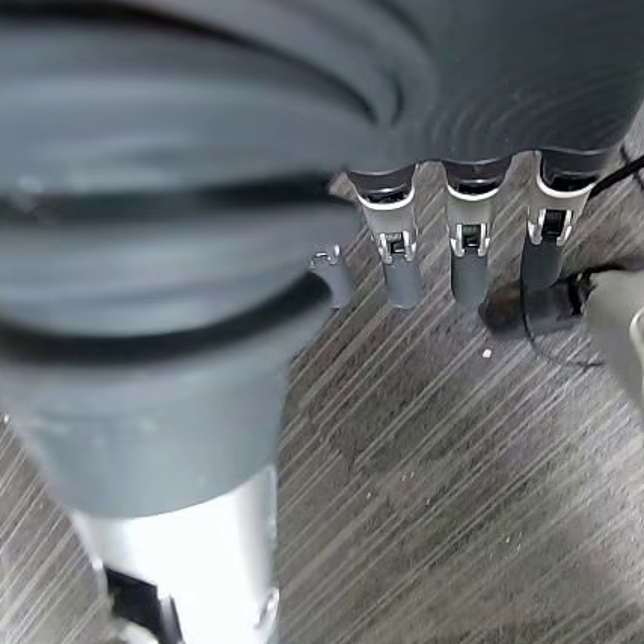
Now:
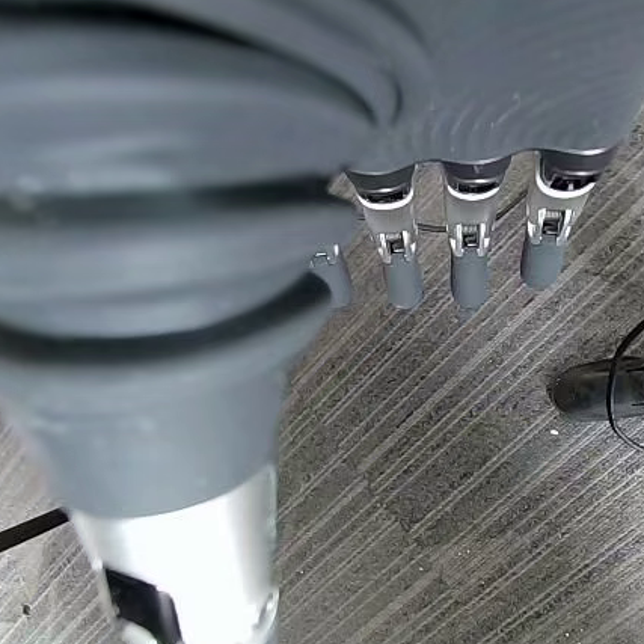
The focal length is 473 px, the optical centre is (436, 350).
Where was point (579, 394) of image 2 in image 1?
[509, 313]
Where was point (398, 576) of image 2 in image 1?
[348, 505]
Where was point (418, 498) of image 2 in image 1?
[360, 429]
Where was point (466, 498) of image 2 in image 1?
[407, 425]
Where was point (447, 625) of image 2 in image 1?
[397, 544]
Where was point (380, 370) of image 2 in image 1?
hidden
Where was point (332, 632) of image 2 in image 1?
[289, 563]
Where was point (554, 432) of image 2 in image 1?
[486, 353]
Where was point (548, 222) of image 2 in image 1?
on the gripper
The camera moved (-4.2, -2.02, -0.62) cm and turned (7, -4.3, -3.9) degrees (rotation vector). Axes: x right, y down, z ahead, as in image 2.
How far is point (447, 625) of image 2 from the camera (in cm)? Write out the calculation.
In image 1: (397, 544)
Lens distortion: small
Without the rotation = (397, 544) rotated by (-7, 4.3, 3.9) degrees = (415, 612)
Shift in x = 415 - 447 = -32 px
Pixels from centre = 415 - 436 = -21 px
Depth = (focal length * move right - pixels from centre * move ahead) / shift = (473 * (-4.2) - (-21) * (-0.62)) / (-32) = (-1986.6 - 13.02) / (-32) = -1999.62 / (-32) = 62.5 cm
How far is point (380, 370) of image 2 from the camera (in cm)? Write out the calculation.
In image 1: hidden, so can't triangulate
Depth ~ 63.8 cm
